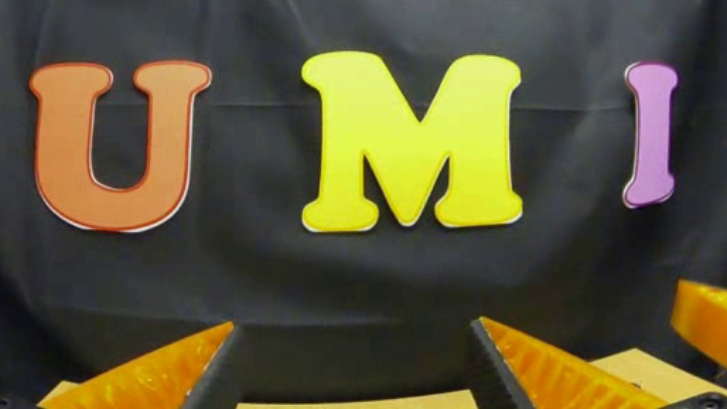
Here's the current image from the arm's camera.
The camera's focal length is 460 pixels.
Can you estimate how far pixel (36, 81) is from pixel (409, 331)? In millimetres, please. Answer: about 727 millimetres
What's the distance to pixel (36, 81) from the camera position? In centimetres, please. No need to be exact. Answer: about 55 centimetres
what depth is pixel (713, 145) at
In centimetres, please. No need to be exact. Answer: about 69 centimetres
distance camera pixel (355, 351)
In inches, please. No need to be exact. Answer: about 26 inches
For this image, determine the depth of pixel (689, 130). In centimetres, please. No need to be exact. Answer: about 69 centimetres
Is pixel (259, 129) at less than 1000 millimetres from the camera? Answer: yes
